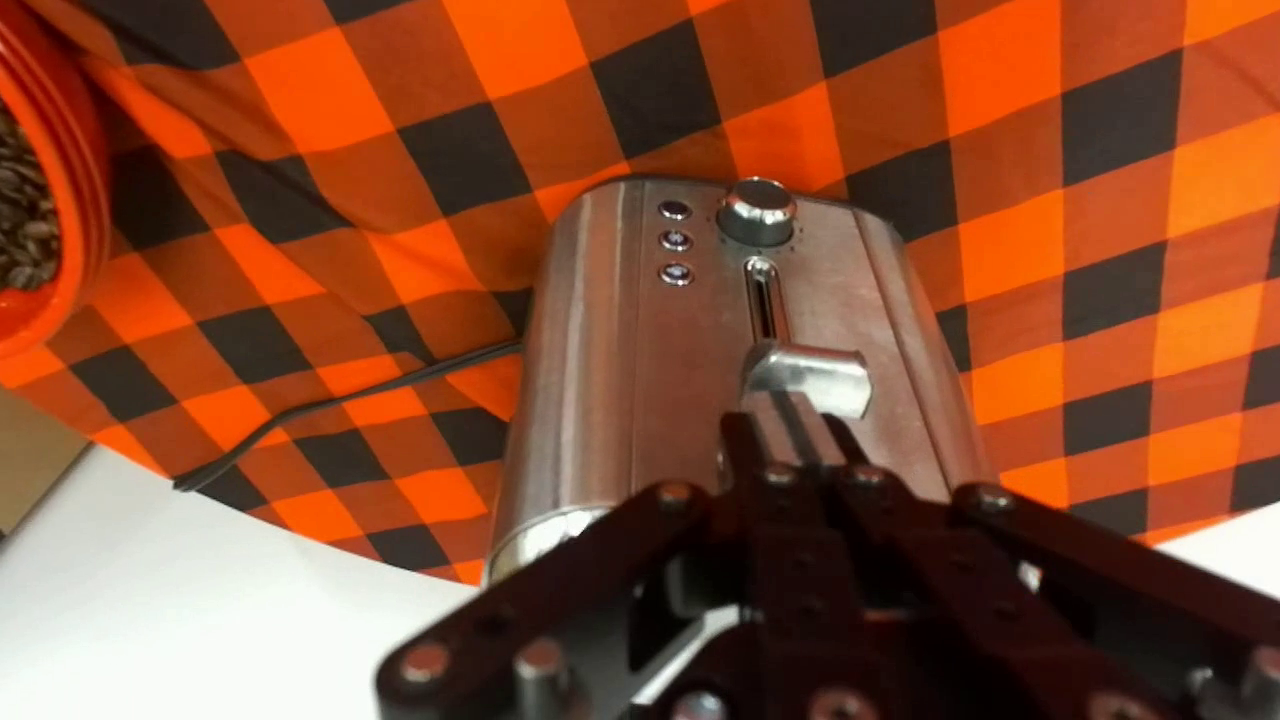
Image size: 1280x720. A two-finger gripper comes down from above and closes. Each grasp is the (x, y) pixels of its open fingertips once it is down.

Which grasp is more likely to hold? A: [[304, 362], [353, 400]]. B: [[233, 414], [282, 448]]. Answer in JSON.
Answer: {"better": "B", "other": "slips"}

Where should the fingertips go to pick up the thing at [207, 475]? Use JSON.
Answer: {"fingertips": [[230, 419], [274, 452]]}

